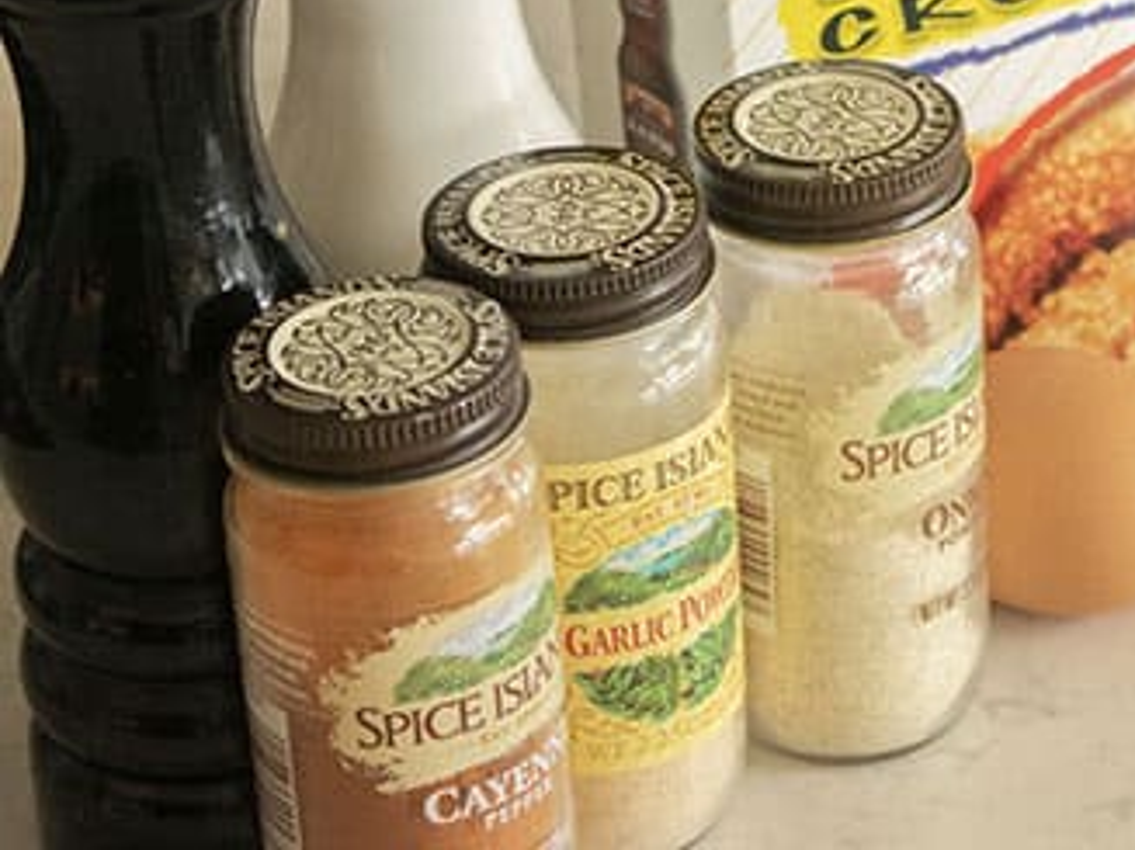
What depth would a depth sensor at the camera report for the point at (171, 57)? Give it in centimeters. 86.2
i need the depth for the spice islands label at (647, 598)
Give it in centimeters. 90.5
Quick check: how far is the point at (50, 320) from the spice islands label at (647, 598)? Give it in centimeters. 10.6
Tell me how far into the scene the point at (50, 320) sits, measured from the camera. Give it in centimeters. 87.5
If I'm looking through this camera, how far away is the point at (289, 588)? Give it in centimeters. 85.8
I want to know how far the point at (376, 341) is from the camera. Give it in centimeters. 86.4
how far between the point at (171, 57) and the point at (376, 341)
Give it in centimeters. 5.4
